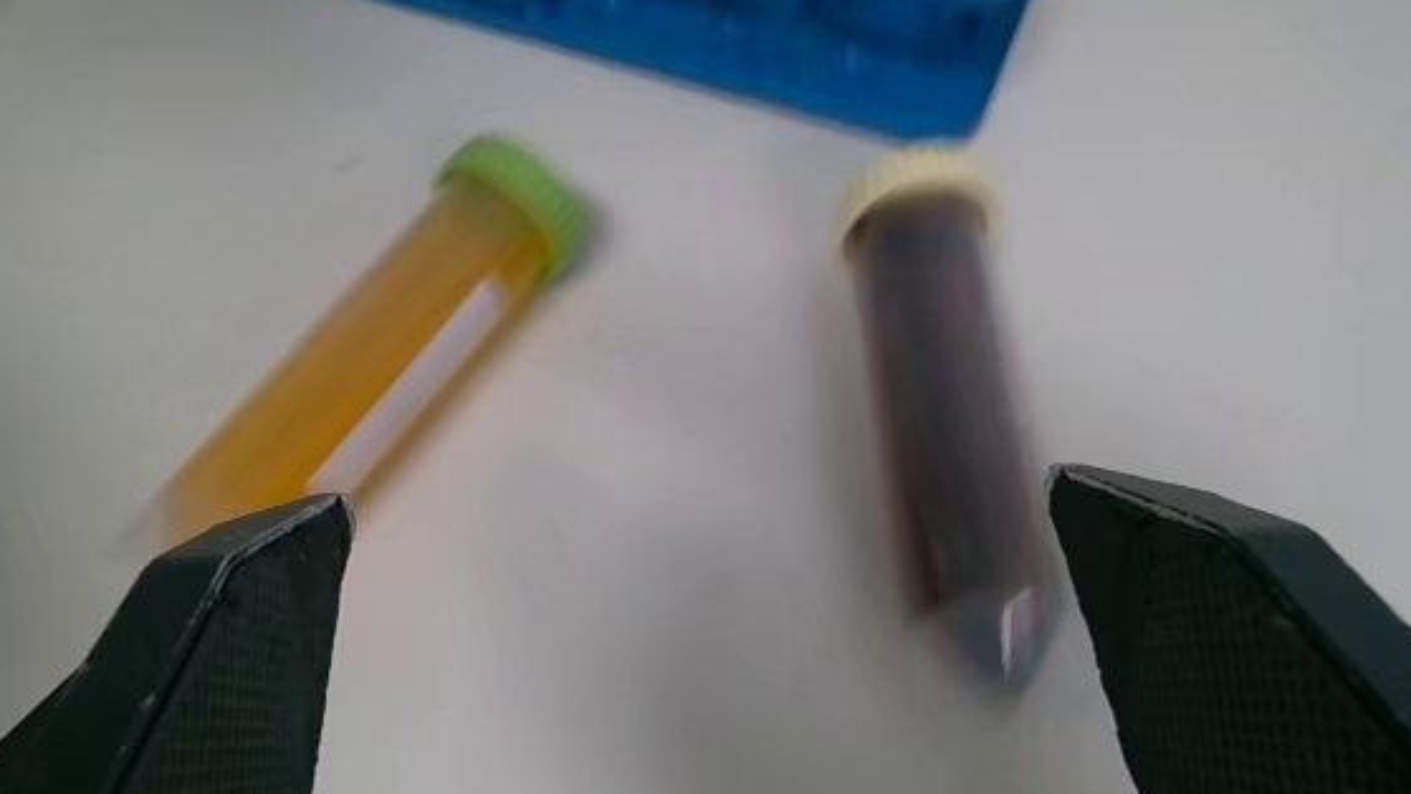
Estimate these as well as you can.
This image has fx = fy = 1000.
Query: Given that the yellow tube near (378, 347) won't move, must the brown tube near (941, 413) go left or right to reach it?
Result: Left
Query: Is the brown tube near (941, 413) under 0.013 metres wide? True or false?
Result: False
